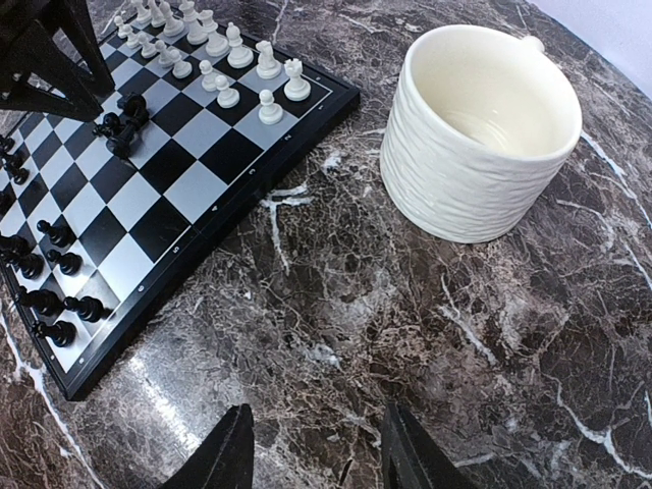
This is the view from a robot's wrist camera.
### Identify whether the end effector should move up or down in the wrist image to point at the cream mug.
up

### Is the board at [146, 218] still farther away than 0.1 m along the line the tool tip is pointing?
yes

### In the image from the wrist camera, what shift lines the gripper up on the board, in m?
left: 0.108 m; up: 0.015 m

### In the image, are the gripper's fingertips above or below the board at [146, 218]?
below

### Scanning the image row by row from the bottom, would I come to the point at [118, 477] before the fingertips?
yes

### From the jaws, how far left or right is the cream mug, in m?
right: 0.104 m

